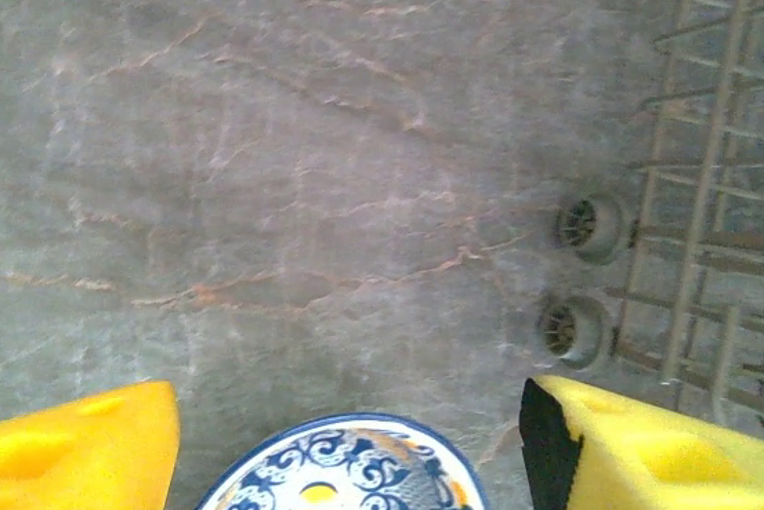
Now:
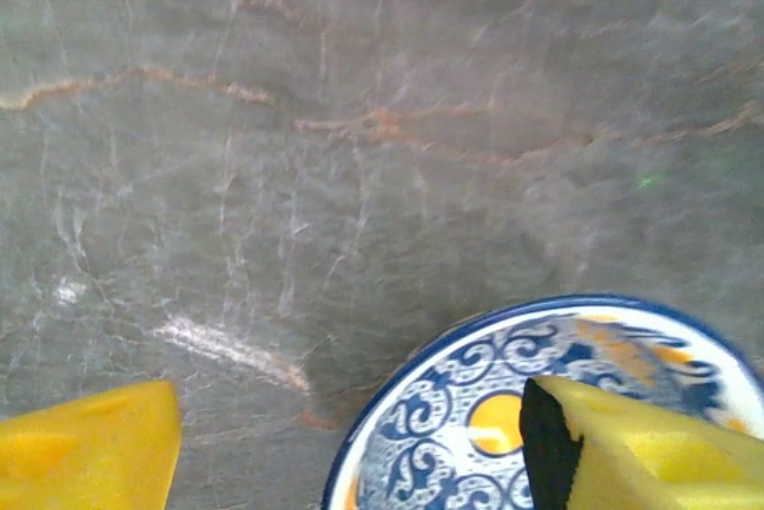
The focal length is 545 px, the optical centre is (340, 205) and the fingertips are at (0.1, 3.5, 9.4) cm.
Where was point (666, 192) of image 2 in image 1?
[417, 315]
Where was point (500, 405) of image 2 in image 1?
[314, 495]
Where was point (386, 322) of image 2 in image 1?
[219, 443]
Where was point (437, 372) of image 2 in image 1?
[259, 477]
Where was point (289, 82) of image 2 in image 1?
[125, 272]
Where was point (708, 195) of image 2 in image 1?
[446, 313]
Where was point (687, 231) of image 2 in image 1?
[436, 340]
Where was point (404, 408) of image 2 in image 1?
out of view
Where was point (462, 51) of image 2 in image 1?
[254, 236]
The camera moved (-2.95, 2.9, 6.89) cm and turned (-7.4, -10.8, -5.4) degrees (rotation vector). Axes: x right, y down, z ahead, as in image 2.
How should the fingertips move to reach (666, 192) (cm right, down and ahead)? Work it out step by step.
Same point in image 1: (417, 315)
Lens distortion: small
Without the rotation = (417, 315) rotated by (7.4, 10.8, 5.4) degrees = (516, 258)
Shift in x = 516 - 666 = -150 px
Pixels from centre = 516 - 340 = 176 px
Depth = (focal length * move right - pixels from centre * move ahead) / shift = (545 * (-2.95) - 176 * 6.89) / (-150) = (-1607.75 - 1212.64) / (-150) = -2820.39 / (-150) = 18.8 cm
Right of the camera ≈ 11.4 cm
Down from the camera ≈ -0.5 cm
Offset = (right, down, depth) - fingertips = (11.4, -0.5, 18.8) - (0.1, 3.5, 9.4) = (11.3, -4.0, 9.4) cm
Between the fingers? no
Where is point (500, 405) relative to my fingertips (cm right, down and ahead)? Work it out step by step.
Same point in image 1: (314, 495)
Lens distortion: small
Without the rotation = (314, 495) rotated by (7.4, 10.8, 5.4) degrees = (393, 412)
Shift in x = 393 - 500 = -107 px
Pixels from centre = 393 - 340 = 53 px
Depth = (focal length * move right - pixels from centre * move ahead) / shift = (545 * (-2.95) - 53 * 6.89) / (-107) = (-1607.75 - 365.17) / (-107) = -1972.92 / (-107) = 18.4 cm
Right of the camera = (x - centre x) * depth / focal length = (500 - 340) * 18.4 / 545 = 5.4 cm
Down from the camera = (y - centre y) * depth / focal length = (405 - 205) * 18.4 / 545 = 6.8 cm
Offset = (right, down, depth) - fingertips = (5.4, 6.8, 18.4) - (0.1, 3.5, 9.4) = (5.3, 3.3, 9.0) cm
Between the fingers? no
